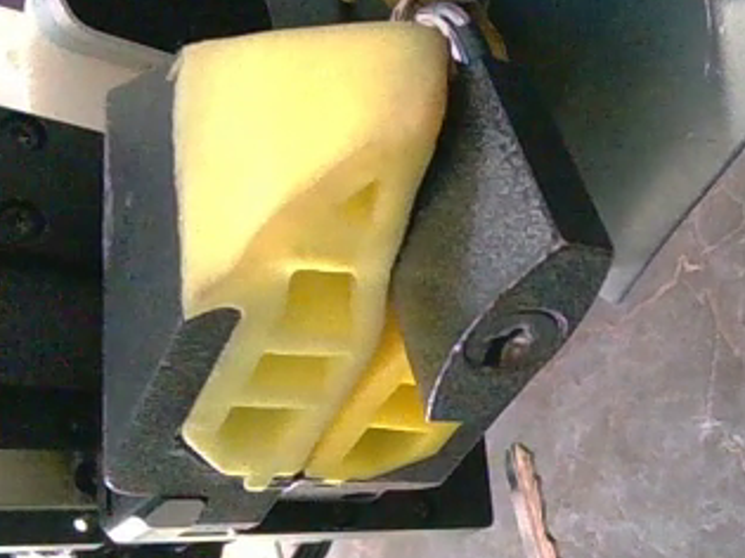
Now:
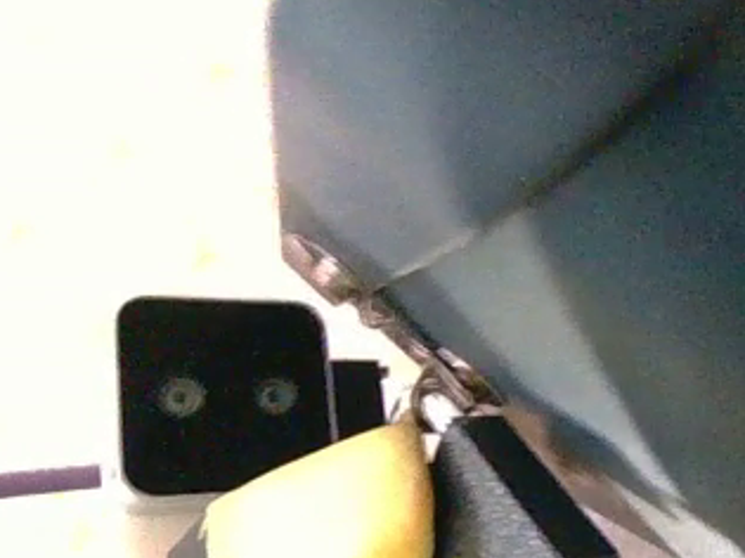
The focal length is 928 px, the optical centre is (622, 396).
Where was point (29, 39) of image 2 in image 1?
out of view
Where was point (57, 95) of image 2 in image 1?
out of view
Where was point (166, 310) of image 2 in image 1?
out of view
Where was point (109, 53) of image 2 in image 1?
out of view
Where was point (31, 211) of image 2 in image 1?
out of view
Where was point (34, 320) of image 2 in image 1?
out of view
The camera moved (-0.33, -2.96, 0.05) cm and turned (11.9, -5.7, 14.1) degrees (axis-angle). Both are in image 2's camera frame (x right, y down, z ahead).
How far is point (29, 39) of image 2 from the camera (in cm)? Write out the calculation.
In image 1: out of view, so can't triangulate
Depth: about 65.7 cm
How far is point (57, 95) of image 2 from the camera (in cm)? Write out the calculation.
In image 1: out of view, so can't triangulate
Depth: about 66.2 cm
